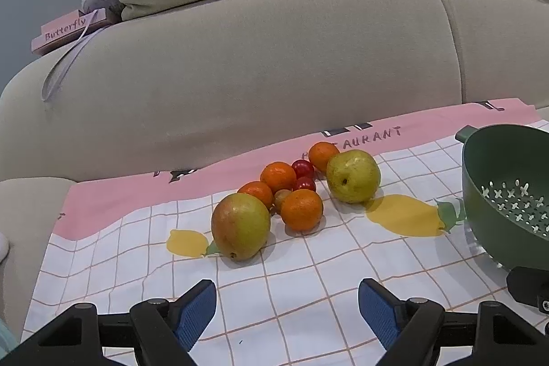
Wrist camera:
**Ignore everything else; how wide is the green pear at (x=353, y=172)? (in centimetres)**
I'd put it at 6.1 centimetres.

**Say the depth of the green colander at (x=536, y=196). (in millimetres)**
Depth: 342 millimetres.

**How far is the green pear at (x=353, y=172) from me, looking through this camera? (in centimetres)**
Somewhere near 35.9 centimetres.

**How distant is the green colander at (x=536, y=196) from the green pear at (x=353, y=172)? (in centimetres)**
It's about 24.7 centimetres.

